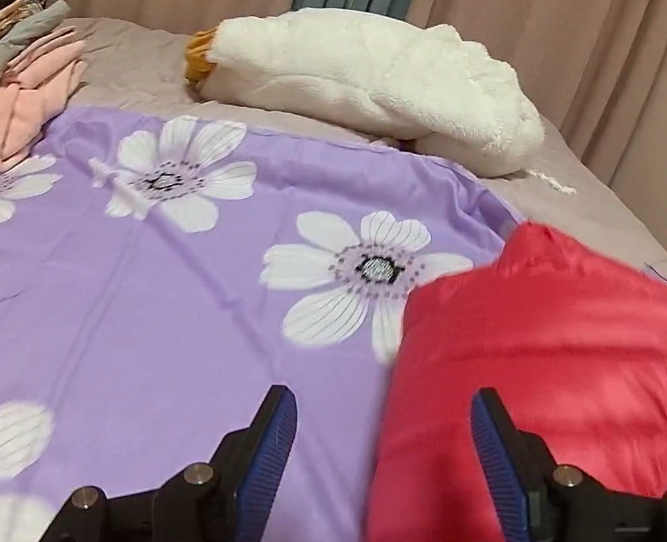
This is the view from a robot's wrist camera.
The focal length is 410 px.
Can you tell me whether point (460, 79) or point (293, 344) is closer to the camera?
=> Point (293, 344).
Check which of point (270, 73) and point (182, 338) is farther from the camera.
=> Point (270, 73).
Please verify whether the lens is less than 30 cm from point (531, 128). Write 1 for yes and 0 for no.
=> 0
Give me the range from the camera to point (412, 111).
=> 51.6 cm.
Need depth of point (589, 2) from the camera.
=> 91.7 cm.
how far away is point (412, 111) from point (293, 344)
=> 36.1 cm.
How far apart are point (182, 338) and point (460, 79) in real space, point to point?
=> 49.5 cm.
Roughly how far is point (531, 128) from point (270, 73) in the actual scene?
=> 40.5 cm.
